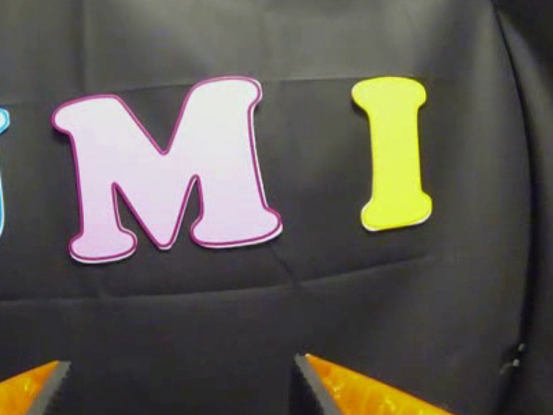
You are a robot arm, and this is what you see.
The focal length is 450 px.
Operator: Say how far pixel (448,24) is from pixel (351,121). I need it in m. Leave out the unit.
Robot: 0.383
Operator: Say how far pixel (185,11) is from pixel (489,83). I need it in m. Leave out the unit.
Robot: 0.662
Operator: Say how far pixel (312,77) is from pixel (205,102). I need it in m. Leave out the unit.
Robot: 0.207
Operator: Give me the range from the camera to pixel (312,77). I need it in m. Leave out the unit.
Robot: 0.797
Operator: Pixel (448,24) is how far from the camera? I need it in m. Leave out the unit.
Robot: 0.876
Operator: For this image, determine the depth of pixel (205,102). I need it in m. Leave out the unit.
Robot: 0.749
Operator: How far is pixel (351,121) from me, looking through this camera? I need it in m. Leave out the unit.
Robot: 0.812
